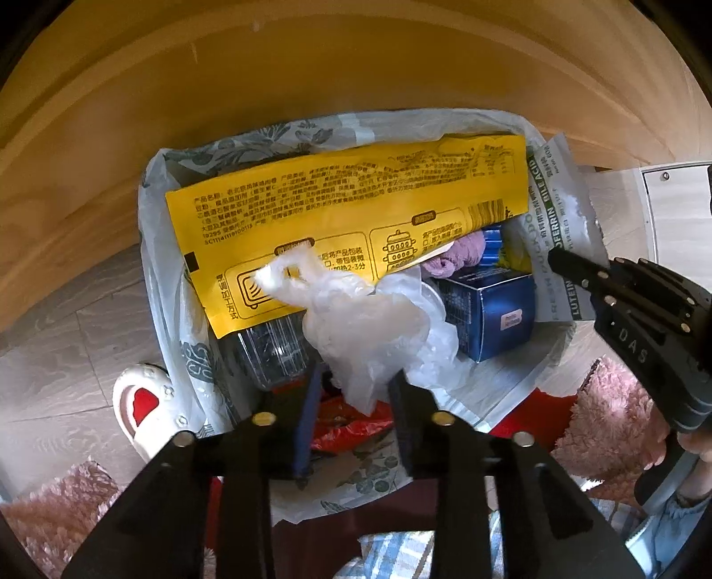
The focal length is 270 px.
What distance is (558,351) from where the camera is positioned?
169mm

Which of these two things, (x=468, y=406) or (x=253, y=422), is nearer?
(x=253, y=422)

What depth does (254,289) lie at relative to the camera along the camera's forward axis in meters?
0.121

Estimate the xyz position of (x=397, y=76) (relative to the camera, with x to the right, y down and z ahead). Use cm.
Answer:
(1.9, -9.3, 8.5)

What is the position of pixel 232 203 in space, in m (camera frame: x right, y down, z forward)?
(-0.050, -0.040, 0.102)

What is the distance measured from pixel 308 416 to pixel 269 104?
0.117 meters

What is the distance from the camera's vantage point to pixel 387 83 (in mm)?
90

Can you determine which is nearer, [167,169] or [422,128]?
[167,169]

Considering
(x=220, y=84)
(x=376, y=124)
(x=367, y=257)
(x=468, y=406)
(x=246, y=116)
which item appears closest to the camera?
(x=220, y=84)

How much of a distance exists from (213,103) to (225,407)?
5.27 inches

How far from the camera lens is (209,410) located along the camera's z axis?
111 mm

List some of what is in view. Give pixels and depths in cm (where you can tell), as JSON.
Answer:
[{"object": "pink shaggy rug", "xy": [610, 401]}, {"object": "blue box", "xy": [494, 316], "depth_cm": 17.3}, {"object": "long yellow wrapper", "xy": [356, 214], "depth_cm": 12.7}, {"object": "pouch", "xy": [560, 214], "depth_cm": 14.3}, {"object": "crumpled clear plastic bag", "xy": [365, 321]}, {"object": "pale flowered bag", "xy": [151, 249], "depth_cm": 9.1}]

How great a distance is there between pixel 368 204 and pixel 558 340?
0.180m

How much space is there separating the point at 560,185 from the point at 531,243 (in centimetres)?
5.2

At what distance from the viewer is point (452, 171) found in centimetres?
13.6

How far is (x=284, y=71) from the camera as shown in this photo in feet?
0.226

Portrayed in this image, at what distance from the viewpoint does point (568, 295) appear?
15.4 cm

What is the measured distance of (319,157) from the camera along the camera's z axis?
0.109 m
